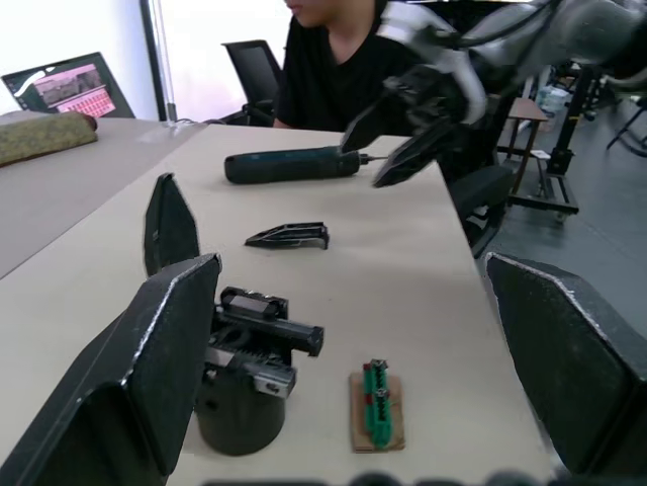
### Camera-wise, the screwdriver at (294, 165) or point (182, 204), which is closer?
Point (182, 204)

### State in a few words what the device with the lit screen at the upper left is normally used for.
computing and viewing content

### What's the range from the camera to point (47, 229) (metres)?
Roughly 0.388 meters

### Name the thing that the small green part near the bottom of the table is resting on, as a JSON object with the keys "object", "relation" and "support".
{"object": "small green part", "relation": "on", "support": "brown rectangular piece"}

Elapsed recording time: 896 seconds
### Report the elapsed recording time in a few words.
896 seconds

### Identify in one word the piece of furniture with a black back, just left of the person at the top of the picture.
chair

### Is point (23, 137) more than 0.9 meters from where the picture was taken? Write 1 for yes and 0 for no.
0

